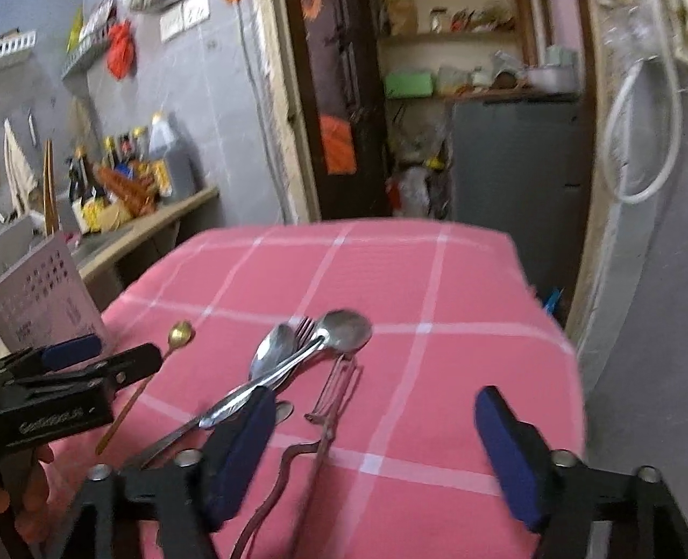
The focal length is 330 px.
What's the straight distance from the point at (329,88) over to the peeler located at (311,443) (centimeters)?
150.4 cm
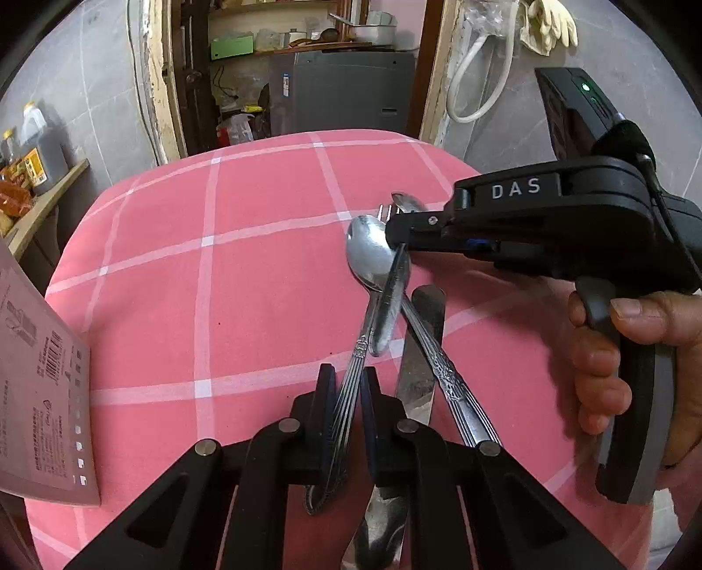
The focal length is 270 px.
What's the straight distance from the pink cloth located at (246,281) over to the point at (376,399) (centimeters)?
10.4 cm
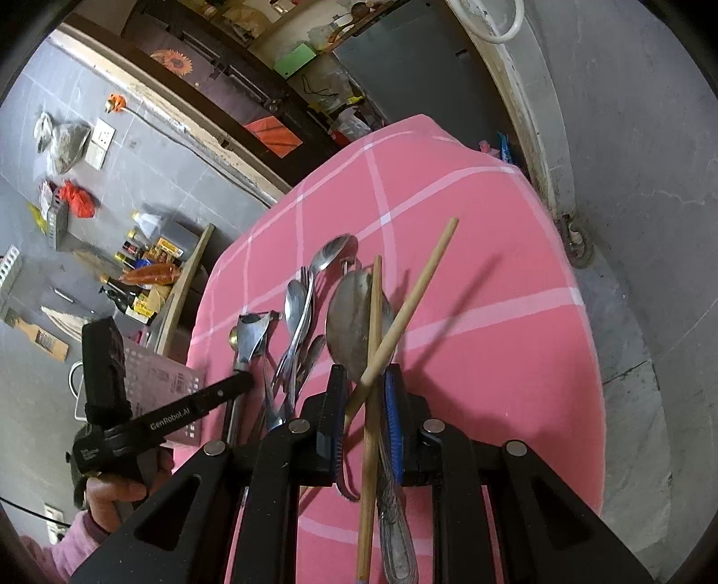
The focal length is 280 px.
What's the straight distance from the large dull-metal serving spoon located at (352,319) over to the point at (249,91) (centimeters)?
148.6 cm
